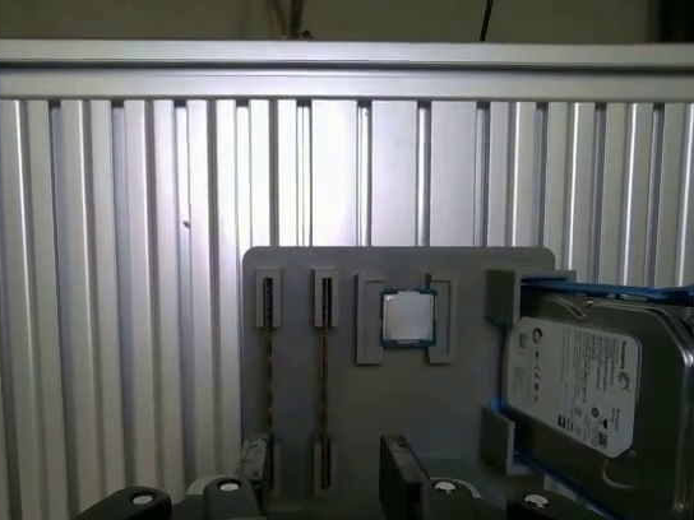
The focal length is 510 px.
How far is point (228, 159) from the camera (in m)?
0.33
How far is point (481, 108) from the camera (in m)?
0.33
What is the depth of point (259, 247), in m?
0.33
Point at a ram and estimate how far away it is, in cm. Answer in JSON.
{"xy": [324, 384], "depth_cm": 33.0}
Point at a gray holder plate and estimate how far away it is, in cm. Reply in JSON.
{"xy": [453, 408], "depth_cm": 33.9}
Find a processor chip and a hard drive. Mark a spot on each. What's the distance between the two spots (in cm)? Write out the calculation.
Processor chip: pixel (408, 317), depth ≈ 32.1 cm
Hard drive: pixel (593, 397), depth ≈ 24.4 cm
Offset in the image plane ≈ 8.2 cm
Depth offset = 32.1 − 24.4 = 7.7 cm
Total distance = √(offset in the image plane² + depth offset²) = √(8.2² + 7.7²) = 11.2 cm
